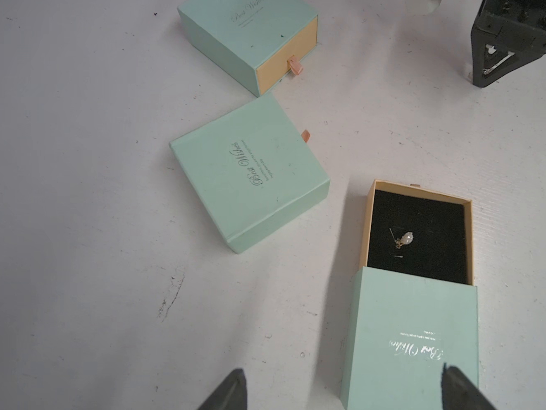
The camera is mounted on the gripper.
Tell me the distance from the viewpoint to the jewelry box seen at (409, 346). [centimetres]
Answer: 17.8 cm
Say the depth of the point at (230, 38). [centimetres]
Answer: 25.1 cm
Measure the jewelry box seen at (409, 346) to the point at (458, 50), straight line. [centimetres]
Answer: 30.5 cm
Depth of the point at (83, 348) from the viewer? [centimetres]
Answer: 22.1 cm
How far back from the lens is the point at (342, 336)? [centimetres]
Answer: 21.1 cm
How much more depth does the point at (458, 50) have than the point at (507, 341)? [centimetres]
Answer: 8.6 cm
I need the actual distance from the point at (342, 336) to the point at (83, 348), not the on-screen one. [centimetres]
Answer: 18.7 cm
